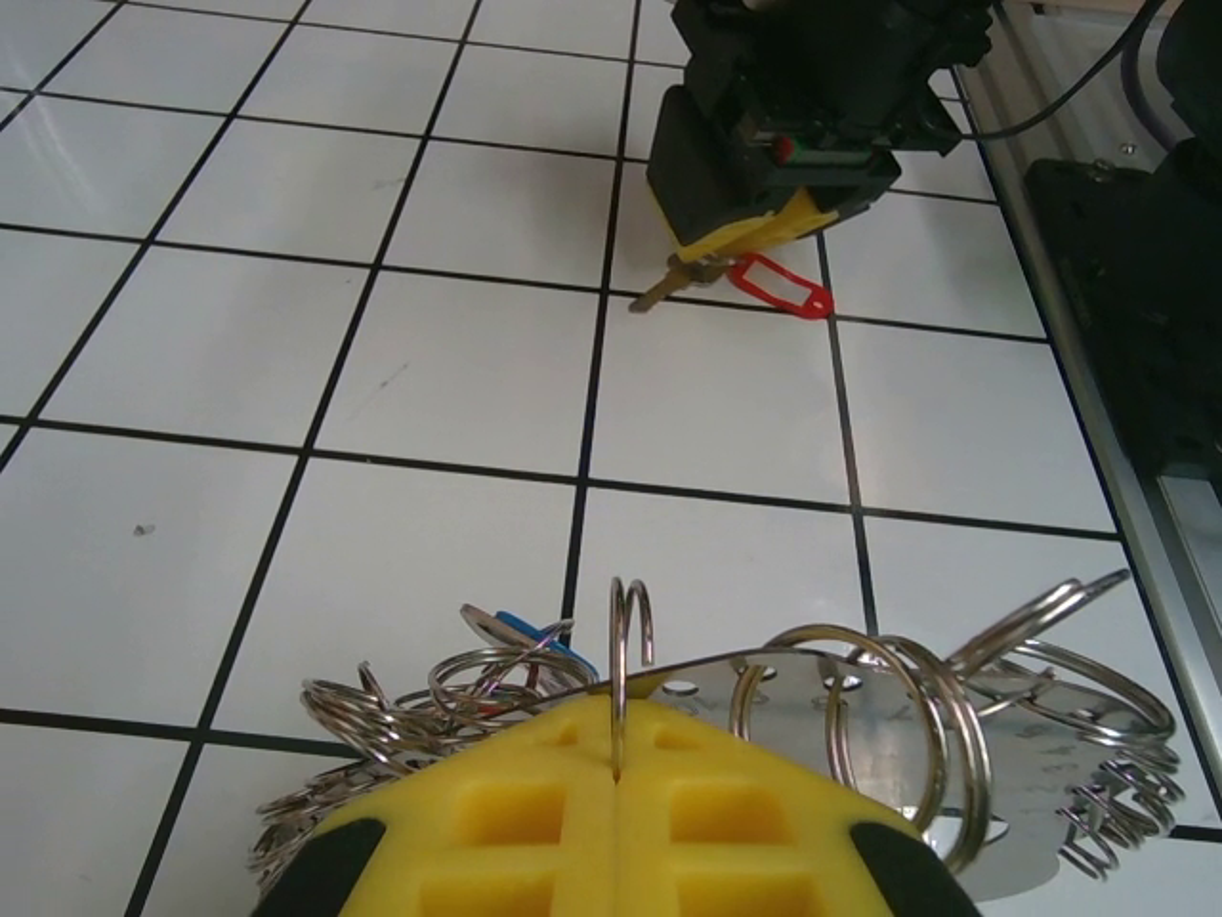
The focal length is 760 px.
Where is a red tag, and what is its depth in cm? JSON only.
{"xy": [816, 306], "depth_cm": 33.4}
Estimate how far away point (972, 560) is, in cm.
26.6
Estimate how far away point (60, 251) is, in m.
0.319
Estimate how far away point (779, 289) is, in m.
0.339
